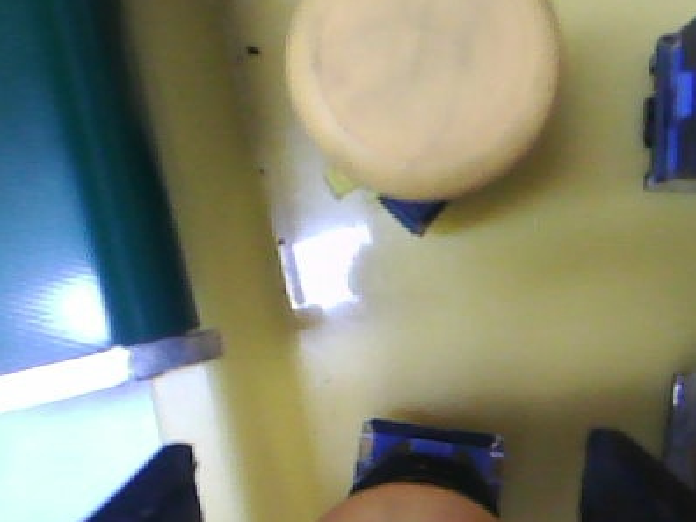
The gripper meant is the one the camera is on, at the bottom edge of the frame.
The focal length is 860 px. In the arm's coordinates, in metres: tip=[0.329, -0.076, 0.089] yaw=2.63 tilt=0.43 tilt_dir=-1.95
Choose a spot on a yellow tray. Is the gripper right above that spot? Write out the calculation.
Yellow tray: pixel (542, 315)
Where the gripper would land: (410, 498)
Offset right in the image ≈ 0.026 m
Offset up in the image ≈ 0.026 m
Image right, in the arm's axes = (cos(yaw), sin(yaw)) = (cos(2.63), sin(2.63)) = (-0.872, 0.490)
Image up, in the arm's axes = (-sin(yaw), cos(yaw)) = (-0.490, -0.872)
Move = offset right × image right + offset up × image up = 0.026 × (-0.872, 0.490) + 0.026 × (-0.490, -0.872) = (-0.035, -0.010) m
Target = tip + move = (0.329, -0.076) + (-0.035, -0.010) = (0.294, -0.086) m
Length of the move = √((-0.035)² + (-0.010)²) = 0.036 m
Lined up (within 0.02 m)? 0.036 ≥ 0.02, so no
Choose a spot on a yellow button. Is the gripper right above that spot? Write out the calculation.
Yellow button: pixel (420, 46)
Where the gripper would land: (410, 498)
Offset right in the image ≈ 0.004 m
Offset up in the image ≈ 0.063 m
Image right, in the arm's axes = (cos(yaw), sin(yaw)) = (cos(2.63), sin(2.63)) = (-0.872, 0.490)
Image up, in the arm's axes = (-sin(yaw), cos(yaw)) = (-0.490, -0.872)
Move = offset right × image right + offset up × image up = 0.004 × (-0.872, 0.490) + 0.063 × (-0.490, -0.872) = (-0.034, -0.053) m
Target = tip + move = (0.329, -0.076) + (-0.034, -0.053) = (0.295, -0.129) m
Length of the move = √((-0.034)² + (-0.053)²) = 0.063 m
Lined up (within 0.02 m)? 0.063 ≥ 0.02, so no
